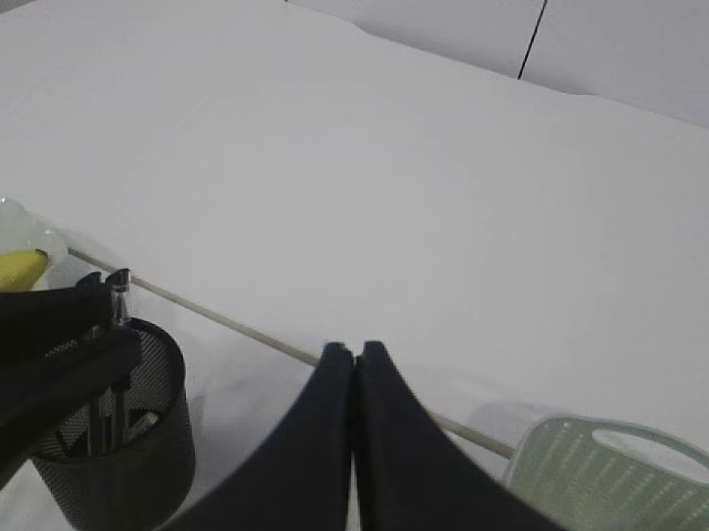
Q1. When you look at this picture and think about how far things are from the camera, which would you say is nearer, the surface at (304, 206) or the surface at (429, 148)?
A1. the surface at (304, 206)

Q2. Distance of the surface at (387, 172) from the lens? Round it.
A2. approximately 61 centimetres

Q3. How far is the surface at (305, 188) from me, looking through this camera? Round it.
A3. approximately 57 centimetres

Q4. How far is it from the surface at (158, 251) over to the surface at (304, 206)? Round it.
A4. approximately 15 centimetres

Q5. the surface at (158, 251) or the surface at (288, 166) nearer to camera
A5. the surface at (158, 251)

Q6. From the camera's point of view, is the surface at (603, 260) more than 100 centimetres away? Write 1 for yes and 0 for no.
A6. 0

